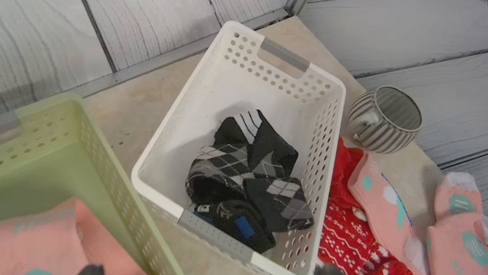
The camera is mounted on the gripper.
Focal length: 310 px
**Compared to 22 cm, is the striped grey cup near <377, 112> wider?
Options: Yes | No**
No

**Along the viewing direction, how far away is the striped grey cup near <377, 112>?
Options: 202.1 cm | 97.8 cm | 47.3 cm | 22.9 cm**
47.3 cm

